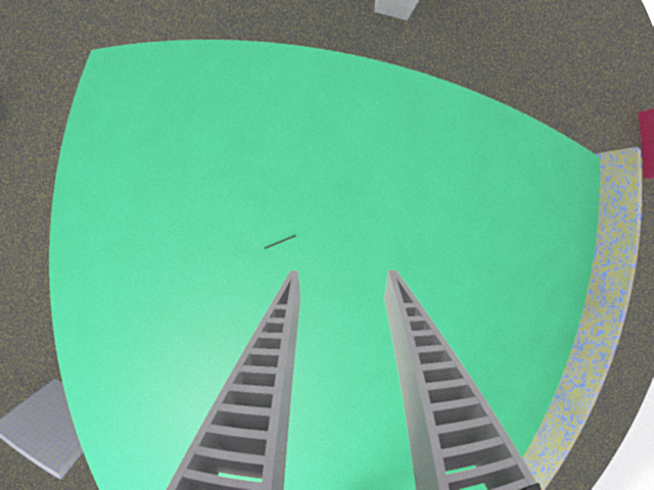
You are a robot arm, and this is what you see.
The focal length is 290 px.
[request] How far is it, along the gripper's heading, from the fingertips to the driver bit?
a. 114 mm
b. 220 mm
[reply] b
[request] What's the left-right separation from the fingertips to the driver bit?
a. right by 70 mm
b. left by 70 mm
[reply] b
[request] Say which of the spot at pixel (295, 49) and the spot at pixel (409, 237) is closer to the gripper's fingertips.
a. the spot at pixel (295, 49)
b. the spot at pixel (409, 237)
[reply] b
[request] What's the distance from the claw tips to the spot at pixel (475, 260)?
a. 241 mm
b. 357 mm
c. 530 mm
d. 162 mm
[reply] b
